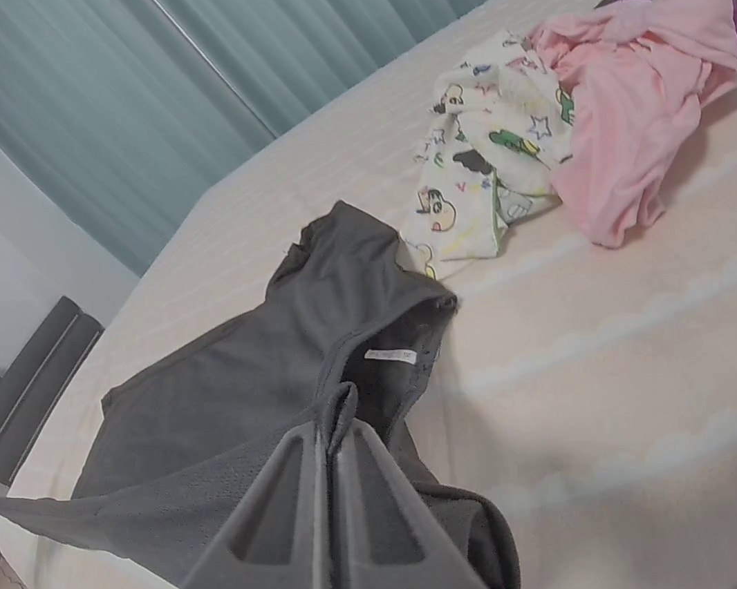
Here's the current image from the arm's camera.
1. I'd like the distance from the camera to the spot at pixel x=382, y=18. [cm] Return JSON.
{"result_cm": 124}
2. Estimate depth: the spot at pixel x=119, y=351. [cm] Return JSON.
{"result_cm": 70}
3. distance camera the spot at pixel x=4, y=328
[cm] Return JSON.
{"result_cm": 149}
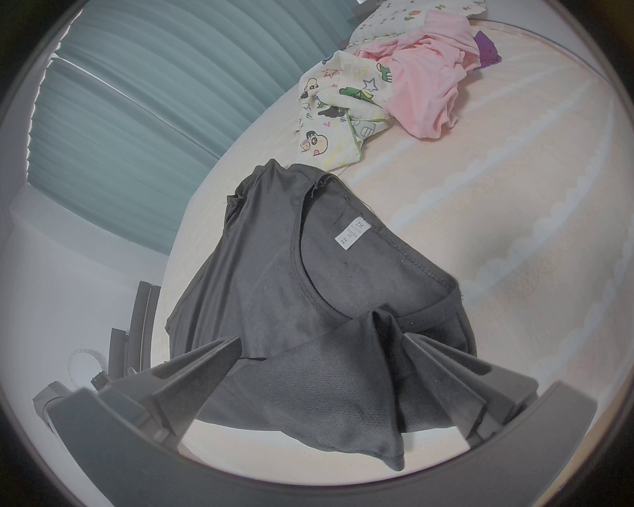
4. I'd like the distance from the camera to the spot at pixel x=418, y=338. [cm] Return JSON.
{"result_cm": 8}
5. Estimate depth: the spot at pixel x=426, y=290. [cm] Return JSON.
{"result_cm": 10}
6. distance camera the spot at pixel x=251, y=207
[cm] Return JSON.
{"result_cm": 27}
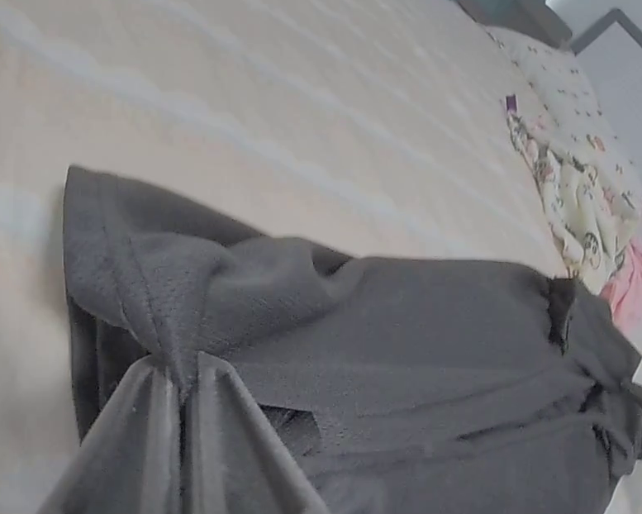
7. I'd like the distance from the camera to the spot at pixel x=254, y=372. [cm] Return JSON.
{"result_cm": 15}
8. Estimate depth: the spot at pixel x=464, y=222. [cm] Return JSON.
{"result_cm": 37}
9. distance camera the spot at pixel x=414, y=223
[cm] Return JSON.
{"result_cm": 30}
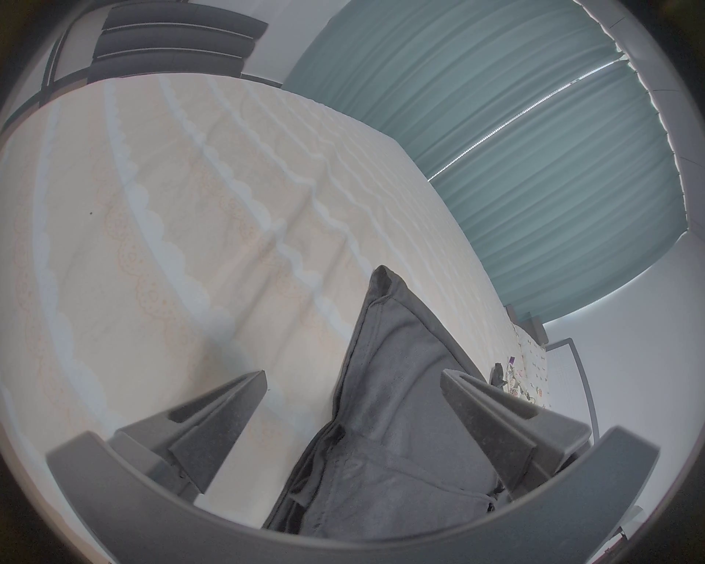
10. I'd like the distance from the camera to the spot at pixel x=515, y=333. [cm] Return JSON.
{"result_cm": 112}
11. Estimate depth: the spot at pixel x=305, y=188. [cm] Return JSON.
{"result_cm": 20}
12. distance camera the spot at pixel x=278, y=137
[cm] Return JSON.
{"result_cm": 21}
